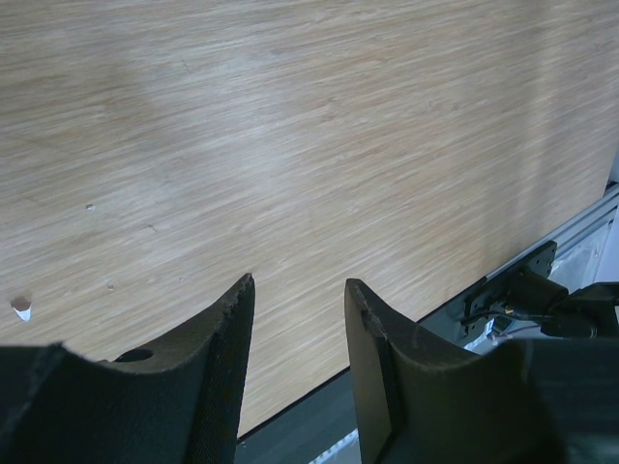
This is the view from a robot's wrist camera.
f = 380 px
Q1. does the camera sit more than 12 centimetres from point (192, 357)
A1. no

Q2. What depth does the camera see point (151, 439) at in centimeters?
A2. around 5.4 centimetres

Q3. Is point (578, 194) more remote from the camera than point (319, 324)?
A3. yes

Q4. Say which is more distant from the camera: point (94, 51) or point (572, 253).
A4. point (572, 253)

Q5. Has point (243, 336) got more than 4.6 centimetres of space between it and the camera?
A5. yes

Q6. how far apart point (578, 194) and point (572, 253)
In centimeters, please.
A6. around 12.1 centimetres

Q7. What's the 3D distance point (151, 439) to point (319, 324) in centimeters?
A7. around 31.8 centimetres

